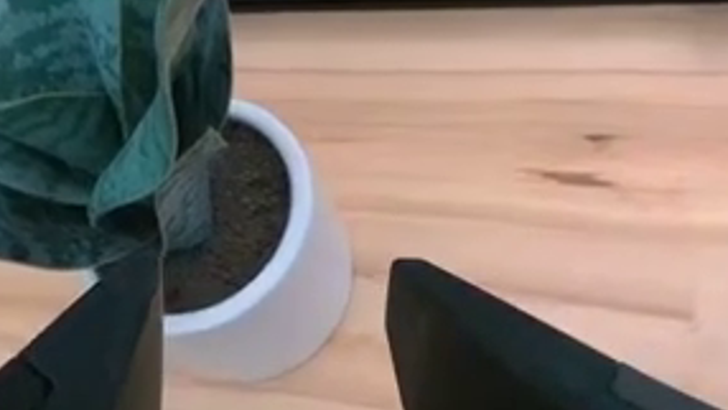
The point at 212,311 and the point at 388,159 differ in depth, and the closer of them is the point at 212,311.
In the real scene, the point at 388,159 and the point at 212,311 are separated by 12.6cm, point to point.
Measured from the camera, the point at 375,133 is 38.0cm away.
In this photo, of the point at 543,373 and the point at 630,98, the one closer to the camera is the point at 543,373.
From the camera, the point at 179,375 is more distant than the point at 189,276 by 6.3cm.
